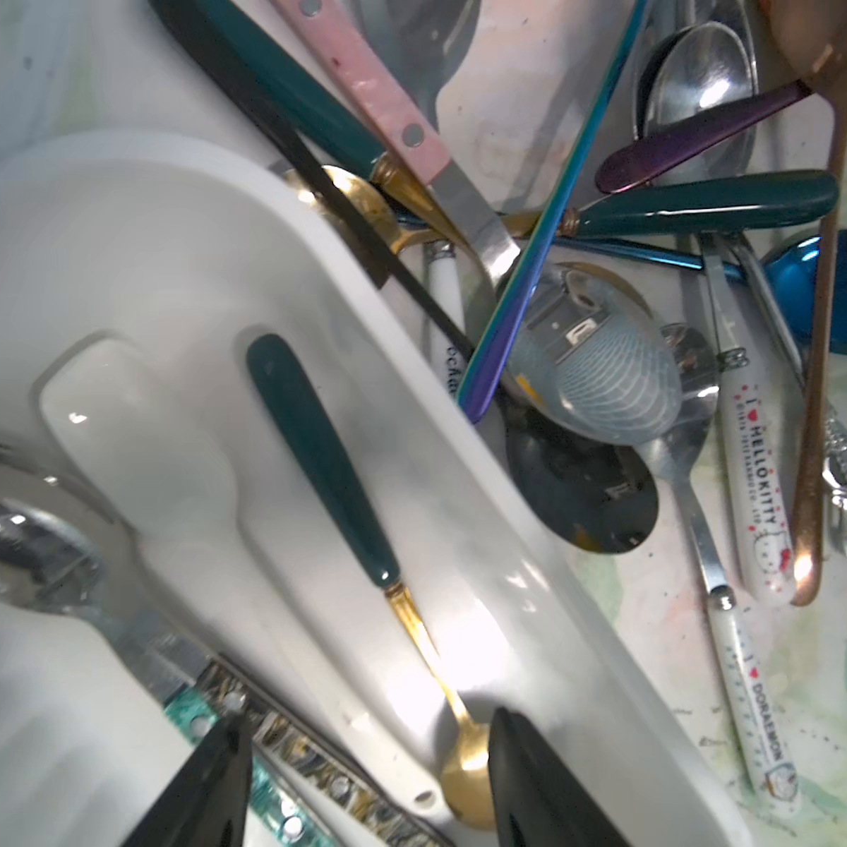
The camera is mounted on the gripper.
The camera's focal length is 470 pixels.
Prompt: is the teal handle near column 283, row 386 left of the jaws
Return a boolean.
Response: true

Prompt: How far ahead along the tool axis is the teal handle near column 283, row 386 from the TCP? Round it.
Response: approx. 8 cm

